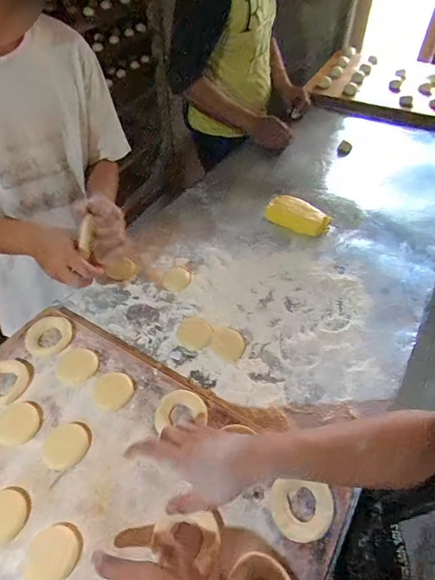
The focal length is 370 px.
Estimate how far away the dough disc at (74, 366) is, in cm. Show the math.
Endpoints: (56, 366), (98, 366)
Real span ≈ 7.0 cm
Span in the image = 98 - 56 = 42 px
Depth = focal length × real span / span in the image = 370 × 7.0 / 42 = 61.7 cm
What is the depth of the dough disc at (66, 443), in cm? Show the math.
Endpoints: (42, 446), (89, 446)
Real span ≈ 6.8 cm
Span in the image = 89 - 42 = 47 px
Depth = focal length × real span / span in the image = 370 × 6.8 / 47 = 53.5 cm
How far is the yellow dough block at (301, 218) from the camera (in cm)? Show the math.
Endpoints: (268, 203), (328, 228)
Real span ≈ 15.4 cm
Span in the image = √((328 - 268)² + (228 - 203)²) = 65 px
Depth = focal length × real span / span in the image = 370 × 15.4 / 65 = 87.7 cm
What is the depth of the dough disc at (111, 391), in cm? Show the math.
Endpoints: (93, 391), (134, 391)
Real span ≈ 6.5 cm
Span in the image = 134 - 93 = 41 px
Depth = focal length × real span / span in the image = 370 × 6.5 / 41 = 58.7 cm
